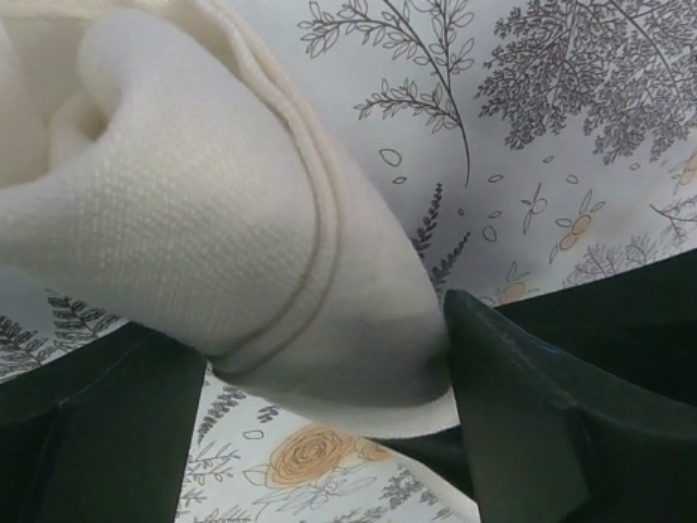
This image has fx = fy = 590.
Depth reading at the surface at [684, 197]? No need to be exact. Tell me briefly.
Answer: From where the picture was taken, the surface at [684, 197] is about 25 centimeters away.
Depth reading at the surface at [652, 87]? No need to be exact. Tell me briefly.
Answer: From where the picture was taken, the surface at [652, 87] is about 19 centimeters away.
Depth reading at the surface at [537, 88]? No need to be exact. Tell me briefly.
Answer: From where the picture was taken, the surface at [537, 88] is about 17 centimeters away.
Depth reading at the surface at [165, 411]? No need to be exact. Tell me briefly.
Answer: From where the picture was taken, the surface at [165, 411] is about 11 centimeters away.
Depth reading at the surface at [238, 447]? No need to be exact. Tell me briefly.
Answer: From where the picture was taken, the surface at [238, 447] is about 20 centimeters away.
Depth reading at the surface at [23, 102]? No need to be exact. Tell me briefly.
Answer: From where the picture was taken, the surface at [23, 102] is about 10 centimeters away.
